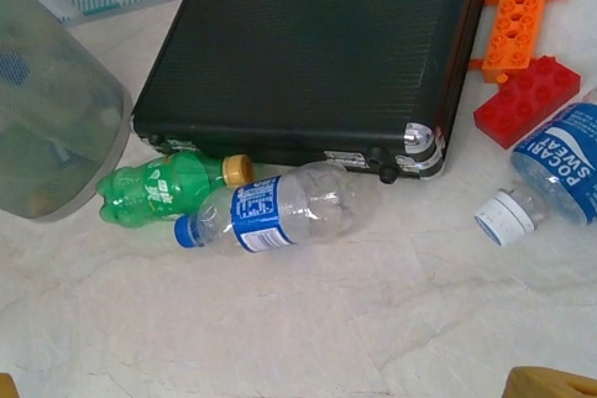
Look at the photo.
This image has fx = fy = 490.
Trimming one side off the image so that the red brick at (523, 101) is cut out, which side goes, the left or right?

right

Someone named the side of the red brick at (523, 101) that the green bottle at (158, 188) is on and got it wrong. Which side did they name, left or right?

right

